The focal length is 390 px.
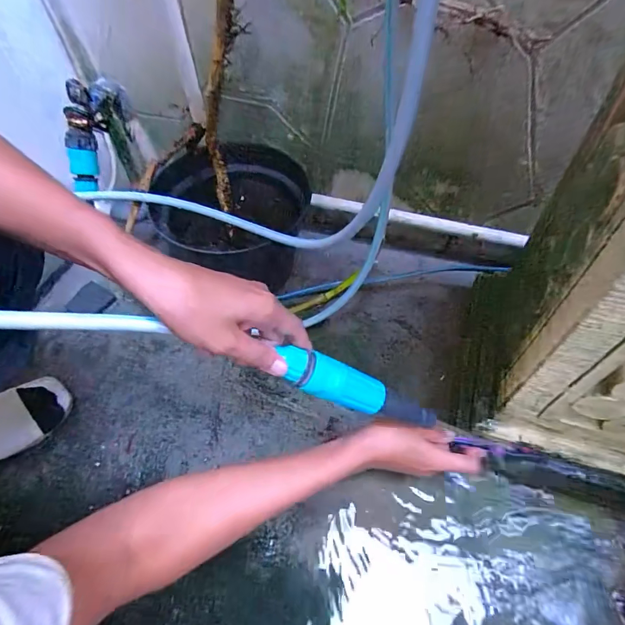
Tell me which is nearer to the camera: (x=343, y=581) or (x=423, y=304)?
(x=343, y=581)

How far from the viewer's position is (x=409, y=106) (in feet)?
1.731

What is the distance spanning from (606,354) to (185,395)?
0.492 meters

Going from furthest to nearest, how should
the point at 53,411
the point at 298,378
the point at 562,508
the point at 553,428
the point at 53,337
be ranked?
the point at 53,337
the point at 53,411
the point at 562,508
the point at 553,428
the point at 298,378

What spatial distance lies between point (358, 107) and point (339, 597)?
2.029ft

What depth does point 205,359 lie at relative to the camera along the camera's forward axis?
58.7 centimetres

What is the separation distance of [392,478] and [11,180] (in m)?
0.475

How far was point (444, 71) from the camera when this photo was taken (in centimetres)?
47.2

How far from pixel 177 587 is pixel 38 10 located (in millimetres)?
789

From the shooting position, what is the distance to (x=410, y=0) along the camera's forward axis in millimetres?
400

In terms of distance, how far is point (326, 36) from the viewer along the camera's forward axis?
0.494 metres

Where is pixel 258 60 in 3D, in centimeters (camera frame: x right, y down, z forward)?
(-7.6, -35.6, 55.1)

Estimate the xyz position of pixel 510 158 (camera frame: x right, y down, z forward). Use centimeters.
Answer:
(27.3, -21.2, 53.7)

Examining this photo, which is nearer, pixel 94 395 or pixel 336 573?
pixel 336 573

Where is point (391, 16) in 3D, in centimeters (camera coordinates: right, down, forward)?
(8.8, -32.7, 43.0)

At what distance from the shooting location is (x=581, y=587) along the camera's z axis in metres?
0.426

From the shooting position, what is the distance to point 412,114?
53.6 cm

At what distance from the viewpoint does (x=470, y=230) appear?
2.016 feet

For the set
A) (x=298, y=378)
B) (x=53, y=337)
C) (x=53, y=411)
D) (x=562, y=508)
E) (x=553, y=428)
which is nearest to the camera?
(x=298, y=378)

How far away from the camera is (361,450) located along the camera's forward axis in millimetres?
373

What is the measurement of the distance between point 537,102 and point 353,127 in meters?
0.239

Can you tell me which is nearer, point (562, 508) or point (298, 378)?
point (298, 378)

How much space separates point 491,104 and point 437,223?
183 millimetres
